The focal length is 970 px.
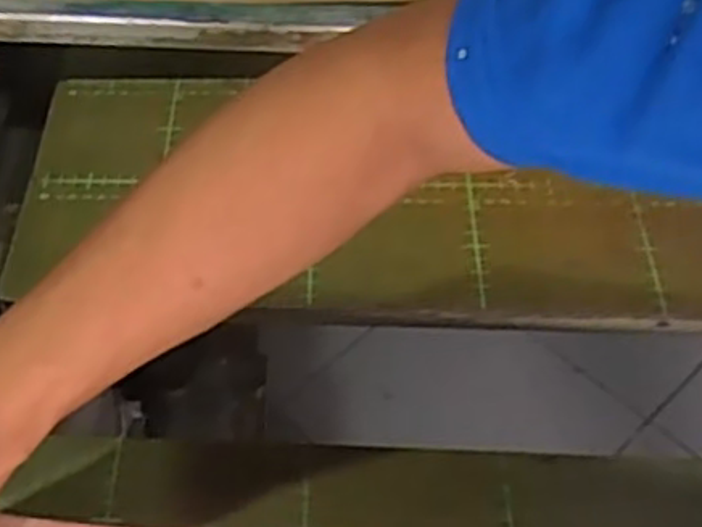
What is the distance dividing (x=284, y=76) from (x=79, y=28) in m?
0.31

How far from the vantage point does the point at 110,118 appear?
70.0 centimetres

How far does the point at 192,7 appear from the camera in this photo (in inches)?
26.37

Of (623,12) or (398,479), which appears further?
(398,479)

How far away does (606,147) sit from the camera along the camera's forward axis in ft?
1.20

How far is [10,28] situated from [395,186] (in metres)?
0.37

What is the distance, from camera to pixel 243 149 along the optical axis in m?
0.41

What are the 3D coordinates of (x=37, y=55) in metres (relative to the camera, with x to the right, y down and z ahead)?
(-0.229, -0.152, 0.681)

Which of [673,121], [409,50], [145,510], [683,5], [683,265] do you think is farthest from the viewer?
[683,265]

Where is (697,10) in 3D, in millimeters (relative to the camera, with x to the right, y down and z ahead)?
(106, -79, 312)

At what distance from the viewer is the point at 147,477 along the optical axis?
521mm

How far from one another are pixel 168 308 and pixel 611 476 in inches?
9.62

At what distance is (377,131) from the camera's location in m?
0.41

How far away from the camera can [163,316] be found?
1.421ft

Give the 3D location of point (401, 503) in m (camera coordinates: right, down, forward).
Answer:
(0.024, 0.120, 0.514)

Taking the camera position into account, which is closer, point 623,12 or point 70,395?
point 623,12

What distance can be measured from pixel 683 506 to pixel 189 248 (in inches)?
10.93

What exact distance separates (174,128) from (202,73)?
52 mm

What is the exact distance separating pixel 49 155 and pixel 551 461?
388 mm

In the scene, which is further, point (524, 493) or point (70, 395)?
point (524, 493)

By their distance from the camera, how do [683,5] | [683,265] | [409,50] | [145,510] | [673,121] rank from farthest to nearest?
1. [683,265]
2. [145,510]
3. [409,50]
4. [673,121]
5. [683,5]

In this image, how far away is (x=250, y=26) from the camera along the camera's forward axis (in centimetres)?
66.9

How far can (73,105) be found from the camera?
69.2 centimetres
